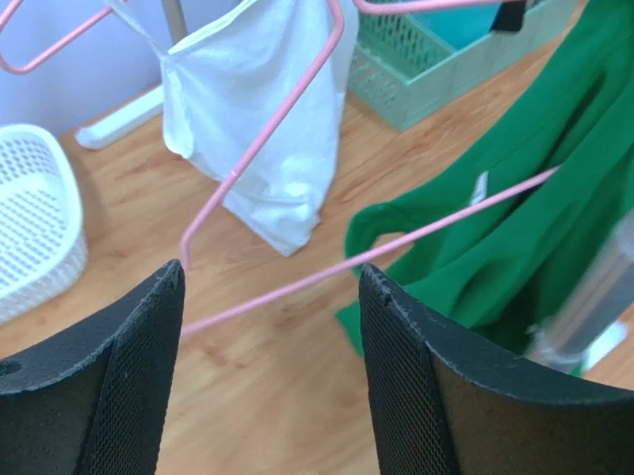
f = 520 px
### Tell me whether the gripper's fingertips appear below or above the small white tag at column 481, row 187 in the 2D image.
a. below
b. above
a

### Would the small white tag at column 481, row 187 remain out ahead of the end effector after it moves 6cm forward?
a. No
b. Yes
b

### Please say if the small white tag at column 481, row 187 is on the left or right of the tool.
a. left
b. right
b

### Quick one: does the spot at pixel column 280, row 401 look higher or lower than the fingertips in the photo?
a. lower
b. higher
a

